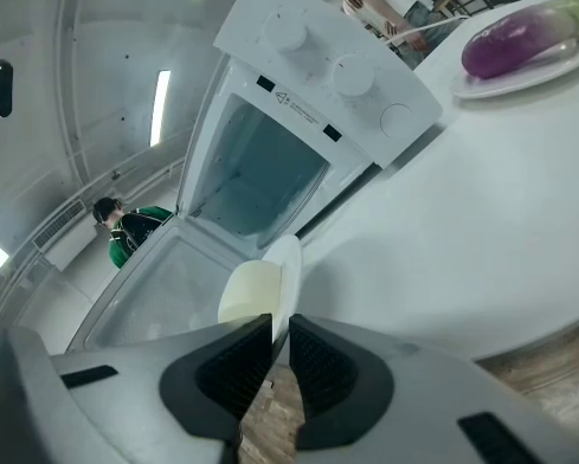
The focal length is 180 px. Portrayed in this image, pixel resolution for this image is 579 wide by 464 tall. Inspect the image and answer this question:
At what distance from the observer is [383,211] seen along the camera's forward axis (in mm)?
179

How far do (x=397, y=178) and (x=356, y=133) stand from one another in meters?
0.069

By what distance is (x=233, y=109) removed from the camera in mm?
226

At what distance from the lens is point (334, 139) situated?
0.673ft

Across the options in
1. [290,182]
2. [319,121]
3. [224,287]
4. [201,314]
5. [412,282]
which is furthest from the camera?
[290,182]

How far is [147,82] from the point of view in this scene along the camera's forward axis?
189.7 centimetres

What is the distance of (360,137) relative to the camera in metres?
0.169

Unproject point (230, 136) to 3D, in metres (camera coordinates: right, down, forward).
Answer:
(-0.130, -0.213, 0.356)

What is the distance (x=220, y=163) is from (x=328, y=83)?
34.5 centimetres

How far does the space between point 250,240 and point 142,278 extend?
0.251 meters

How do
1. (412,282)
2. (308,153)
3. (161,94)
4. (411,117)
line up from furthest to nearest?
(161,94)
(308,153)
(411,117)
(412,282)

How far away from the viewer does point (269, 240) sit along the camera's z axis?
34.4 cm

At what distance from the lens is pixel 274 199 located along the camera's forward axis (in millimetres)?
575

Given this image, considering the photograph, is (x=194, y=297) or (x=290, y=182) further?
(x=290, y=182)

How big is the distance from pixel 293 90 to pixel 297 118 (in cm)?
4.4

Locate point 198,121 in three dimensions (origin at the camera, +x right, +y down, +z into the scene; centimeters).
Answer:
(-13.3, -16.4, 21.8)

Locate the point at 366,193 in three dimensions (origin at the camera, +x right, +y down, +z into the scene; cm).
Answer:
(10.4, -5.1, 22.8)

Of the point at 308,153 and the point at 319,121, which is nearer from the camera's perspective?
the point at 319,121

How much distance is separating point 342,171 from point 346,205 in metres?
0.054

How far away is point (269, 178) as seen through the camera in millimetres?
530

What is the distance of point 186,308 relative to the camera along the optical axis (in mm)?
288

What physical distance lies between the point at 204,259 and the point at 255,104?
12.02 inches

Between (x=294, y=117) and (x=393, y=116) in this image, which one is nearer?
(x=393, y=116)
